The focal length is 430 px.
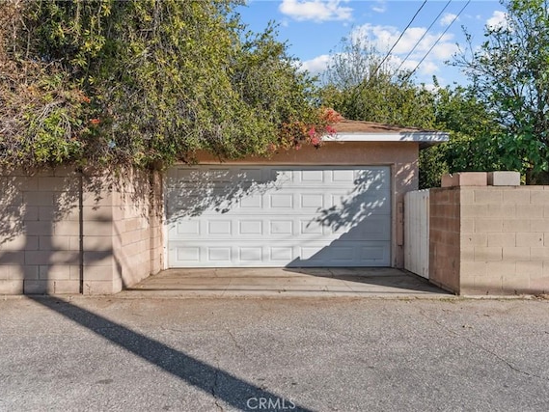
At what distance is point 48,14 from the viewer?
5.84 m

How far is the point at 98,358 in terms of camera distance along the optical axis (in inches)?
170

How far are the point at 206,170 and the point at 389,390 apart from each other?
22.0ft

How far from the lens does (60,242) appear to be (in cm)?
683

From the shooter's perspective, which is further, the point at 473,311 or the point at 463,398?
the point at 473,311

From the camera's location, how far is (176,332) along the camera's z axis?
5.09 m

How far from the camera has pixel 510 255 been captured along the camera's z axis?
6738 mm

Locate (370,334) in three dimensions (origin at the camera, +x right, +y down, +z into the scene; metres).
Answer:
(1.12, 1.50, 5.05)

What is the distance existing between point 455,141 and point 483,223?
383cm

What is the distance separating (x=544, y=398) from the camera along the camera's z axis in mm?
3470

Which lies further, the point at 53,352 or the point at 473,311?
the point at 473,311

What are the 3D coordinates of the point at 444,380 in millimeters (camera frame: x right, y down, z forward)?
(1493, 1536, 3799)

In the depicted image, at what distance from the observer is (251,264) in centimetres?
941

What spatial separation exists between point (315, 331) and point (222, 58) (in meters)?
4.20

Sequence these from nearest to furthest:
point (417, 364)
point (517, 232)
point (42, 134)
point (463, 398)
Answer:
point (463, 398), point (417, 364), point (42, 134), point (517, 232)

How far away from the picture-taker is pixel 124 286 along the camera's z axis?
7.26 meters

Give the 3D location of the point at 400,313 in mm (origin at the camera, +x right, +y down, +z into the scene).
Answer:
(1730, 1465, 5912)

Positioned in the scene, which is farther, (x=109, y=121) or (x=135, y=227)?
(x=135, y=227)

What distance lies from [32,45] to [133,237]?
3.34m

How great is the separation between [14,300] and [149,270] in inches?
96.5

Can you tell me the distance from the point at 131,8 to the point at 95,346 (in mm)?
4143

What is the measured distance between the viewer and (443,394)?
3549mm

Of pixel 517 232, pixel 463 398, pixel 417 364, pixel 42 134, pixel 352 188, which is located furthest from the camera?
pixel 352 188
